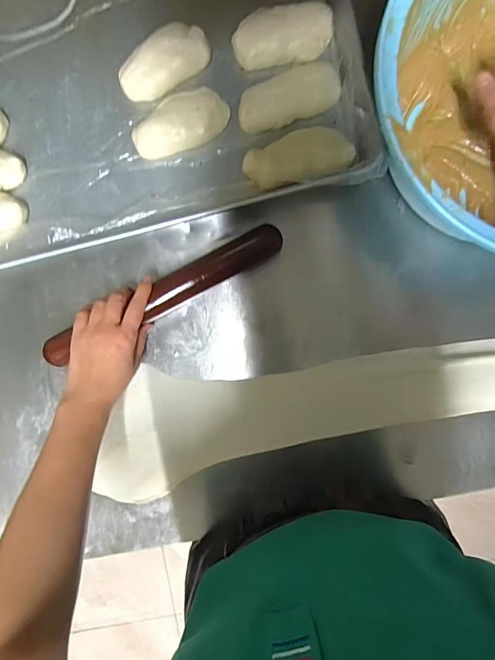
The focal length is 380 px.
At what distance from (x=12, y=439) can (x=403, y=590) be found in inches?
19.71

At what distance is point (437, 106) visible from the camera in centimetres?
47.9

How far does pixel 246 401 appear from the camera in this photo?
1.656 ft

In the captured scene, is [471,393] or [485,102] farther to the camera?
[471,393]

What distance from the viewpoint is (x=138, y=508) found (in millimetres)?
507

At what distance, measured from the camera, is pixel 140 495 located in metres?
0.503

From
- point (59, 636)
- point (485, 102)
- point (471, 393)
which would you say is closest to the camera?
point (59, 636)

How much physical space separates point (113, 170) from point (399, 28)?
353 millimetres

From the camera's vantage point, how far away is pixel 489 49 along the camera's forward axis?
477mm

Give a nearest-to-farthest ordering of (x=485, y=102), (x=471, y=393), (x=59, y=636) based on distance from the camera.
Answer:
(x=59, y=636) → (x=485, y=102) → (x=471, y=393)

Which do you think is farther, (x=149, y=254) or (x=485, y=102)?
(x=149, y=254)

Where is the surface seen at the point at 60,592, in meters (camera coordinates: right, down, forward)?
(-0.156, 0.220, 0.319)

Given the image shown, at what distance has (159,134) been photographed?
472 millimetres

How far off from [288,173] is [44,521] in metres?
0.448

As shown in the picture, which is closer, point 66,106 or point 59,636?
point 59,636

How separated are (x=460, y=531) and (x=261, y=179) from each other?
142.7 centimetres

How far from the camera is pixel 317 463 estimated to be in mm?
489

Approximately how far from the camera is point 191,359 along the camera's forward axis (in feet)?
1.639

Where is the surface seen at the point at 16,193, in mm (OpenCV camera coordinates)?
(-302, -178, 498)

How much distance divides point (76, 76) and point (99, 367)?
0.379m

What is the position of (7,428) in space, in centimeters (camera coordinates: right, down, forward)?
(-32.1, 13.1, 50.9)

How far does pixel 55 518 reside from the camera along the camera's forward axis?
1.122 feet

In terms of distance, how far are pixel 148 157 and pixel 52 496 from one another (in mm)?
402
